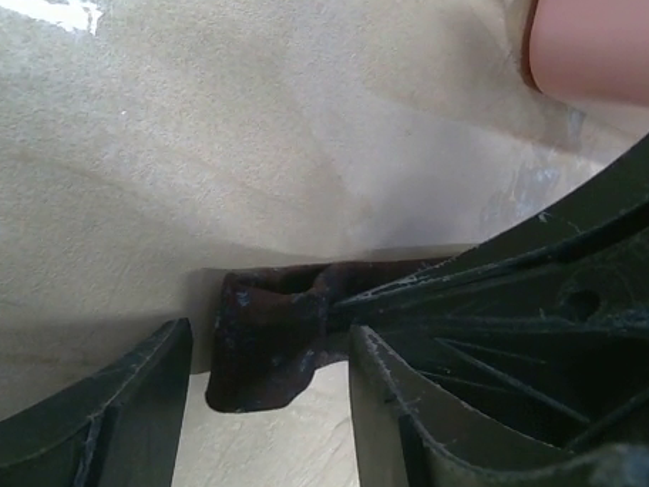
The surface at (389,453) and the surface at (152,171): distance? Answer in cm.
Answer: 8.5 centimetres
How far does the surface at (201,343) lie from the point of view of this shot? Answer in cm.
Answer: 15.7 centimetres
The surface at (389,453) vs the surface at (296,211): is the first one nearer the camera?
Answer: Yes
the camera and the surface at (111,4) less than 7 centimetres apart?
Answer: No
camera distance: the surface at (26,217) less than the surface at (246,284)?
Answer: Yes
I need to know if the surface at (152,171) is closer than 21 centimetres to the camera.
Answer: Yes
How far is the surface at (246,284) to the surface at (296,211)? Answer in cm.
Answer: 3.0 centimetres
